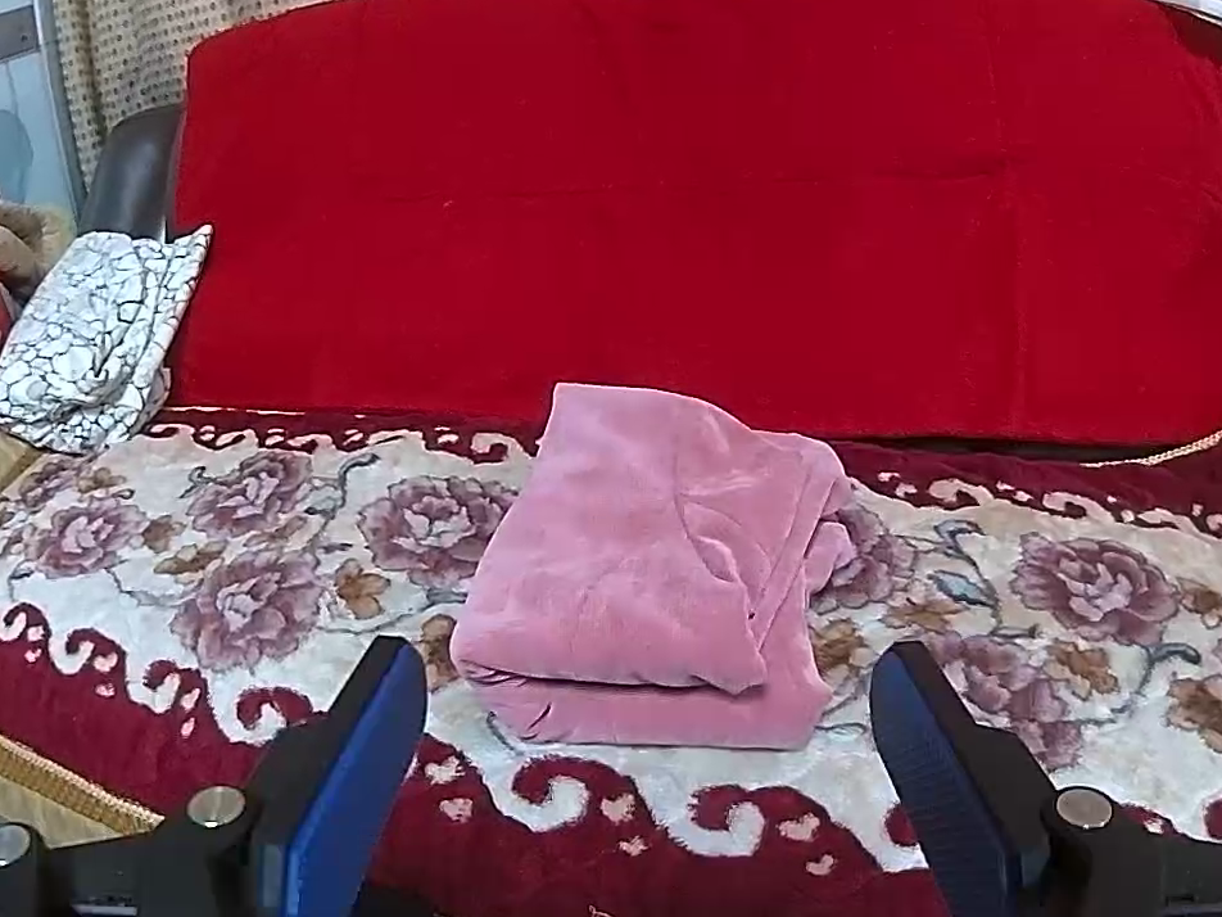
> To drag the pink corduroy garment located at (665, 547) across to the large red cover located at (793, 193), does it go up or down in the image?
Up
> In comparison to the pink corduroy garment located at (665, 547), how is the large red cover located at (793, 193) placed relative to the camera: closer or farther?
Farther
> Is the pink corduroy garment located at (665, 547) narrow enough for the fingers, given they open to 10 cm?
No
